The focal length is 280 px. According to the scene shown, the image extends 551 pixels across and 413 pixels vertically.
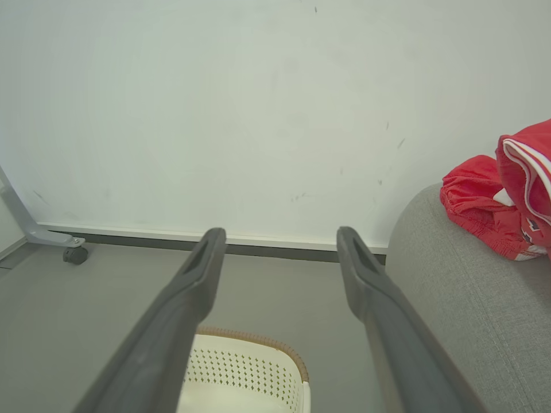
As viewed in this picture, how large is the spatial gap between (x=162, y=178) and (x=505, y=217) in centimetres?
72.4

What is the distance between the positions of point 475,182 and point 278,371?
1.368 ft

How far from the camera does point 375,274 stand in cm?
8.4

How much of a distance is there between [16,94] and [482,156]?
1.031m

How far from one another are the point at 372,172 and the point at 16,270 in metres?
1.075

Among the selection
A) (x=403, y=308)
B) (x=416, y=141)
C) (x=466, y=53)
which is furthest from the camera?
(x=416, y=141)

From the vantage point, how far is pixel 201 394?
0.509m

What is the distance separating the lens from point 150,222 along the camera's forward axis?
841 millimetres

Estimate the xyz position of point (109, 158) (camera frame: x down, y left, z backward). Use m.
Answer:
(-0.127, 0.434, -0.759)

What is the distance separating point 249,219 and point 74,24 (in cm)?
56.6

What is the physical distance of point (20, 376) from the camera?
561 millimetres

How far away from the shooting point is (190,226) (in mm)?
813

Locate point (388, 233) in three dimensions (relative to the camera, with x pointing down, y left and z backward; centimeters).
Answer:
(6.6, -28.1, -67.7)

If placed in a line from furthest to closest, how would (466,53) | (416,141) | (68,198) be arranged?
(68,198)
(416,141)
(466,53)

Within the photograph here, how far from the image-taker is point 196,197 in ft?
2.490

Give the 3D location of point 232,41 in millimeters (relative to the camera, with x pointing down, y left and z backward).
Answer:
(-317, 81, -559)

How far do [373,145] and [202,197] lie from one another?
1.456 ft

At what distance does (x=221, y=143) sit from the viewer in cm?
66.9

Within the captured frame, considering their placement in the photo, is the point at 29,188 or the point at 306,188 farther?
the point at 29,188

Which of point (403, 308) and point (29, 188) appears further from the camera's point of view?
point (29, 188)

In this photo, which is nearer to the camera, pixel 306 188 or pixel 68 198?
pixel 306 188

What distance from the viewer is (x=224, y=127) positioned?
0.647 m

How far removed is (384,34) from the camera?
494 millimetres
